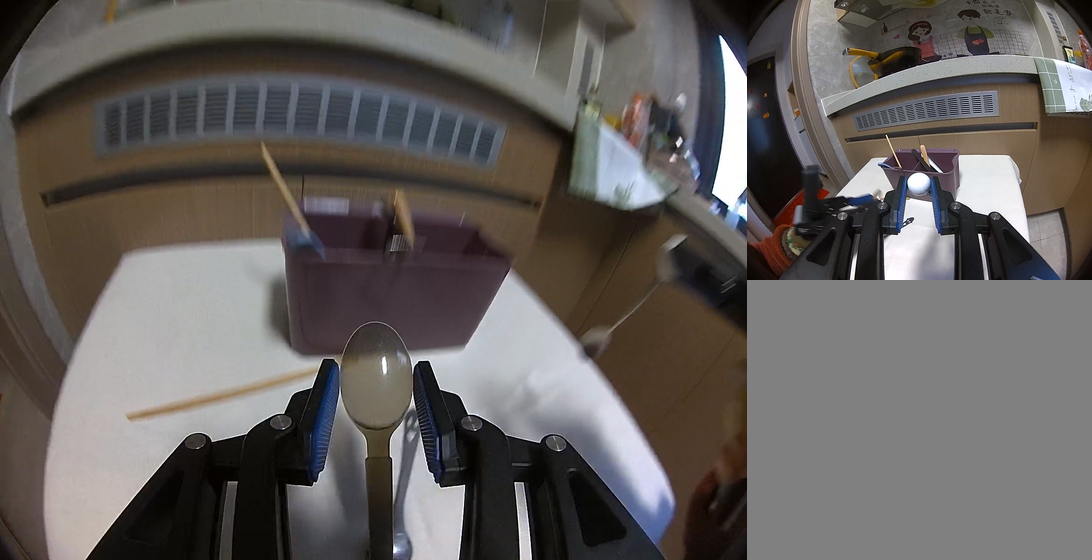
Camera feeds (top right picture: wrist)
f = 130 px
What distance is the white-knobbed spoon located at (919, 183) from the camera at? Round it. Use a full sentence. -> The white-knobbed spoon located at (919, 183) is at a depth of 0.12 m.
Is the point at (837, 185) nearer to the camera than the point at (1009, 105), or the other way round? Use a full sentence. -> Depth-wise, of the point at (1009, 105) and the point at (837, 185), the nearer is the point at (1009, 105).
Has the point at (918, 87) got more than 0.23 m of space between it and the camera? Answer yes or no. -> Yes
How distant is the white-knobbed spoon located at (919, 183) from the point at (911, 147)? Round it. Use a full sentence. -> From the point at (911, 147) to the white-knobbed spoon located at (919, 183) it is 0.42 m.
What is the direct line distance between the point at (1009, 105) and the point at (918, 87)? Round it. Use a full sentence. -> Between the point at (1009, 105) and the point at (918, 87), the distance is 0.30 m.
